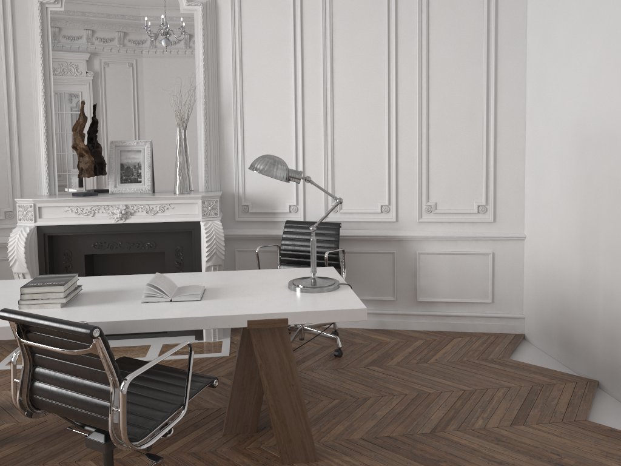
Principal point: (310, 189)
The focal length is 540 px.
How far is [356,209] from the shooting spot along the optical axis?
4.39m

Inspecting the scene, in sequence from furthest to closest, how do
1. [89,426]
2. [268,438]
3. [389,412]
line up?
[389,412], [268,438], [89,426]

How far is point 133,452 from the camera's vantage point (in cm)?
262

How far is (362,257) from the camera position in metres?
4.41

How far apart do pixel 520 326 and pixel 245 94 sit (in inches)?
114

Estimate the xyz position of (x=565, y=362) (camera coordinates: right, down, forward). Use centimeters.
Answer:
(176, 120, 370)

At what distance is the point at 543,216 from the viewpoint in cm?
394

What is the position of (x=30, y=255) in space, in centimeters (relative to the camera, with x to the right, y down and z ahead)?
(-204, 48, 391)

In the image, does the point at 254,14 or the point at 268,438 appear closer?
the point at 268,438

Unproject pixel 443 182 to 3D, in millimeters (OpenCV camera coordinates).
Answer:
(1062, -52, 4276)

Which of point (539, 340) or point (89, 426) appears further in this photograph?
point (539, 340)

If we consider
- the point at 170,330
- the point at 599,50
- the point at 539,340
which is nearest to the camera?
the point at 170,330

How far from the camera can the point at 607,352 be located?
327cm

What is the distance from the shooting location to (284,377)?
2475mm

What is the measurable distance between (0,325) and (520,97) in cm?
371

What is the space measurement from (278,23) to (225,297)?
2.58 metres

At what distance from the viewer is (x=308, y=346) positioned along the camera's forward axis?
159 inches

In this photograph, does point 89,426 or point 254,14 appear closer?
point 89,426

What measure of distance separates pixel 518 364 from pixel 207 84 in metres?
3.15

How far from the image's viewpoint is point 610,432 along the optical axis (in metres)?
2.74

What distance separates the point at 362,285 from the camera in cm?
442

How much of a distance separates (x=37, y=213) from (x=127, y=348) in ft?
3.94

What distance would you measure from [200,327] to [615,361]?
2.50 meters
